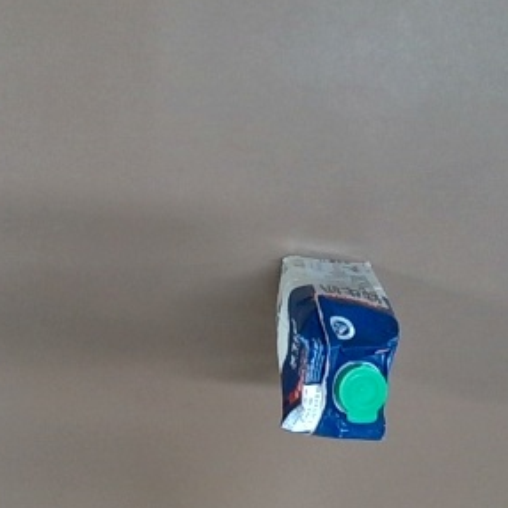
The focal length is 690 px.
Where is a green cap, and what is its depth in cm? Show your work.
Location: (359, 384)
Edge pixels: (360, 363), (360, 423)
Apparent span = 423 - 363 = 60 px
Physical span: about 3.7 cm
Distance from the camera = focal length * physical span / apparent span = 690 * 3.7 / 60 = 42.5 cm
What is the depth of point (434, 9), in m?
0.542
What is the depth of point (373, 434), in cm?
43.2
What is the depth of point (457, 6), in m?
0.539
